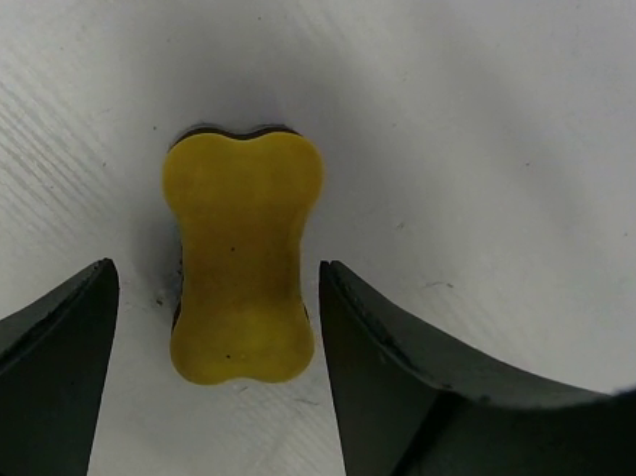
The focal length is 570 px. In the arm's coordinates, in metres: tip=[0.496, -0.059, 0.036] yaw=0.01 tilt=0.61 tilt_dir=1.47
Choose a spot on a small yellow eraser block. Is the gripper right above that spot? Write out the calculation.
Small yellow eraser block: pixel (242, 193)
Where the gripper would land: (218, 271)
Offset right in the image ≈ 0.005 m
Offset up in the image ≈ 0.022 m
Image right, in the arm's axes = (cos(yaw), sin(yaw)) = (cos(0.01), sin(0.01)) = (1.000, 0.010)
Image up, in the arm's axes = (-sin(yaw), cos(yaw)) = (-0.010, 1.000)
Move = offset right × image right + offset up × image up = 0.005 × (1.000, 0.010) + 0.022 × (-0.010, 1.000) = (0.005, 0.022) m
New position = tip + move = (0.496, -0.059) + (0.005, 0.022) = (0.501, -0.037) m
Distance to move = √(0.005² + 0.022²) = 0.023 m
Lined up (within 0.02 m)? 0.023 ≥ 0.02, so no
